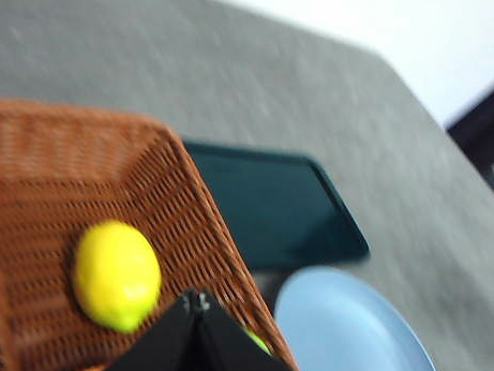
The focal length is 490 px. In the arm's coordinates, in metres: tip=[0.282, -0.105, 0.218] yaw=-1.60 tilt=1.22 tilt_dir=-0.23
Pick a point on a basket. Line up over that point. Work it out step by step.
Basket: pixel (33, 172)
Going straight down, the gripper lands: below the picture
Offset right in the picture: about -0.048 m
Offset up in the picture: about 0.220 m
Picture right, in the arm's axes = (cos(yaw), sin(yaw)) = (cos(-1.60), sin(-1.60)) = (-0.029, -1.000)
Picture up, in the arm's axes = (-sin(yaw), cos(yaw)) = (1.000, -0.029)
Move = offset right * picture right + offset up * picture up = -0.048 * (-0.029, -1.000) + 0.220 * (1.000, -0.029) = (0.221, 0.042) m
New position = tip + move = (0.282, -0.105) + (0.221, 0.042) = (0.503, -0.063) m
Length of the move = sqrt(0.221^2 + 0.042^2) = 0.225 m
Lined up before moving (within 0.02 m)? 0.225 >= 0.02, so no
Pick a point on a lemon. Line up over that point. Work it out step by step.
Lemon: pixel (117, 273)
Going straight down, the gripper lands: below the picture
Offset right in the picture: about 0.019 m
Offset up in the picture: about 0.117 m
Picture right, in the arm's axes = (cos(yaw), sin(yaw)) = (cos(-1.60), sin(-1.60)) = (-0.029, -1.000)
Picture up, in the arm's axes = (-sin(yaw), cos(yaw)) = (1.000, -0.029)
Move = offset right * picture right + offset up * picture up = 0.019 * (-0.029, -1.000) + 0.117 * (1.000, -0.029) = (0.116, -0.022) m
New position = tip + move = (0.282, -0.105) + (0.116, -0.022) = (0.398, -0.127) m
Length of the move = sqrt(0.116^2 + (-0.022)^2) = 0.118 m
Lined up before moving (within 0.02 m)? 0.118 >= 0.02, so no
